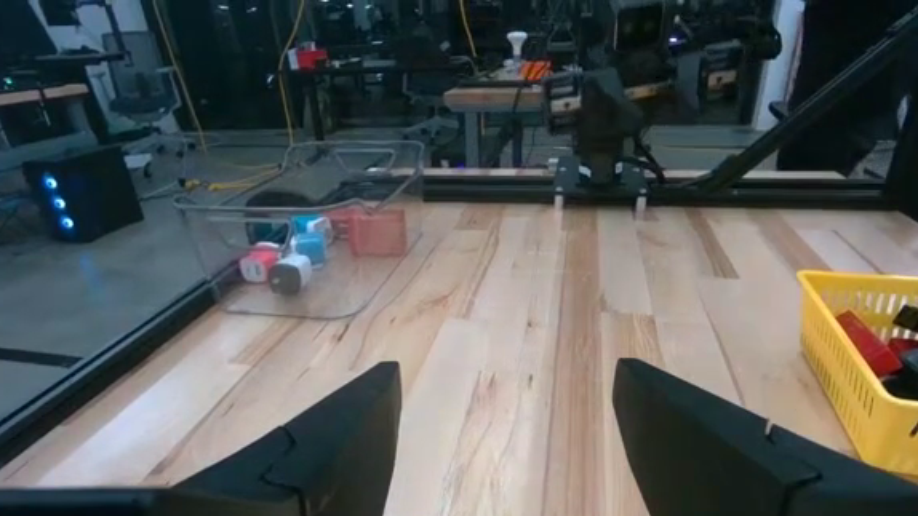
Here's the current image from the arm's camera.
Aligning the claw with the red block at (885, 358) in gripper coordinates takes 24 centimetres right and 9 centimetres down.
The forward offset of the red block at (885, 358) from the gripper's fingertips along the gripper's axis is 18 centimetres.
